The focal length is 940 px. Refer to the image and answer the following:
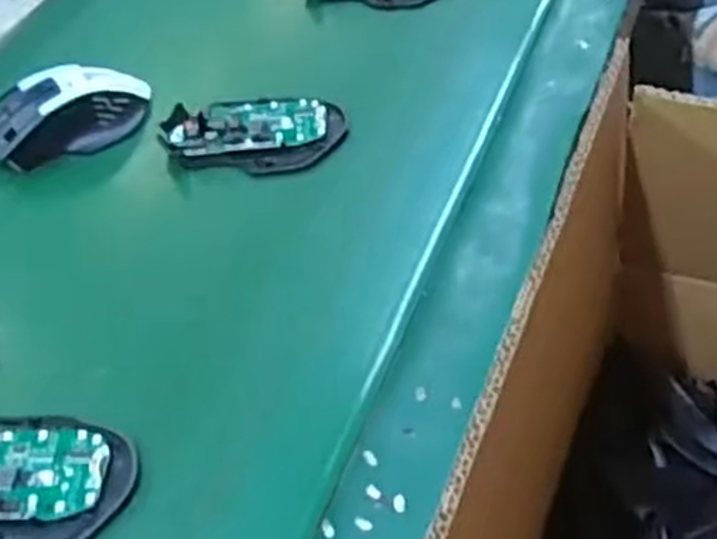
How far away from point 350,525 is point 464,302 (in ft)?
0.439

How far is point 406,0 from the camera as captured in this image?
0.705 metres

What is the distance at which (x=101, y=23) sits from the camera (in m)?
0.709

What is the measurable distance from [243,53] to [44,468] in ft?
1.183

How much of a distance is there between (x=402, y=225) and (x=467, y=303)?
0.280 feet

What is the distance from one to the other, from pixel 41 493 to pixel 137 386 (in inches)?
2.88

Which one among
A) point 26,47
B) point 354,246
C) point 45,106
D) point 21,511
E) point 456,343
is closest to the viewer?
point 21,511

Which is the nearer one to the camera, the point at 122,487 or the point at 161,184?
the point at 122,487

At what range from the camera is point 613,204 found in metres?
0.541

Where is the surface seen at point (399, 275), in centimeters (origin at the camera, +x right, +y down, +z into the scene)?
(2.2, 0.3, 51.2)

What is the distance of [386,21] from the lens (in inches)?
27.43

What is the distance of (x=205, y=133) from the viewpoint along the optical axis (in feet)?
1.912

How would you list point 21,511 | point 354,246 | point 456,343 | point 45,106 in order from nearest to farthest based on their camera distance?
point 21,511 → point 456,343 → point 354,246 → point 45,106

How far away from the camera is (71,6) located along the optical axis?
734 mm

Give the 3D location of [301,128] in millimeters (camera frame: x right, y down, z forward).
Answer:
(-36, -89, 587)

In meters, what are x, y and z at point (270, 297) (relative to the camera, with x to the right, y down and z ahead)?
(-0.048, 0.016, 0.518)

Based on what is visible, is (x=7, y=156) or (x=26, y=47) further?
(x=26, y=47)

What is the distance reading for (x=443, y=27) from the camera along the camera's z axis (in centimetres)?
68.6

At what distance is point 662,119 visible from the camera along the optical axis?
1.592 ft

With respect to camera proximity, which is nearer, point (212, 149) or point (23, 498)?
point (23, 498)

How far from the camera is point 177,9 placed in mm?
726

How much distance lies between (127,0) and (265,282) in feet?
1.093

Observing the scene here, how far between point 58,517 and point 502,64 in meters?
0.411
